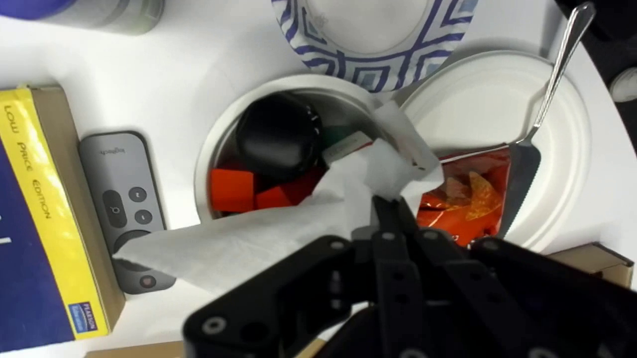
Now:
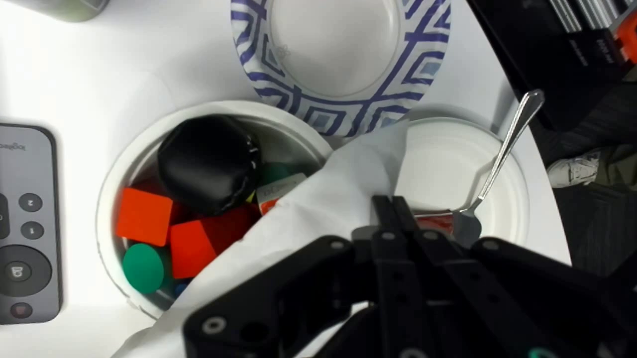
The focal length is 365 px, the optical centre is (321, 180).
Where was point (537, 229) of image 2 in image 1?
[601, 148]
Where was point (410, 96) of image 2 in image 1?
[451, 38]
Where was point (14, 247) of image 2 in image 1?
[132, 232]
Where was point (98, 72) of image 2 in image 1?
[167, 74]
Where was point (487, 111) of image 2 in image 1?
[534, 35]
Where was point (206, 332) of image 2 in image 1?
on the gripper
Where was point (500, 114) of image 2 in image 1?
[548, 36]
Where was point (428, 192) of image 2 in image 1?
[481, 129]
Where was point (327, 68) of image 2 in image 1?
[365, 27]
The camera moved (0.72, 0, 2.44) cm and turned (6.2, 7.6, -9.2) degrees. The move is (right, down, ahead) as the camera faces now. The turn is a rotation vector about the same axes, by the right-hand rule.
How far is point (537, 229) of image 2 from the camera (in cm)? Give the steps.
Same point in image 1: (601, 148)
Lens distortion: small
With the camera's turn undone = (601, 148) rotated by (-6.2, -7.6, 9.2) degrees = (530, 226)
Shift in x = 530 − 537 = -7 px, too small to triangulate
Estimated depth ≈ 37.3 cm
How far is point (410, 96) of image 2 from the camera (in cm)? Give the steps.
Same point in image 1: (451, 38)
Lens distortion: small
With the camera's turn undone = (451, 38) rotated by (-6.2, -7.6, 9.2) degrees = (412, 103)
Shift in y = 103 − 96 = 7 px, too small to triangulate
Estimated depth ≈ 26.0 cm
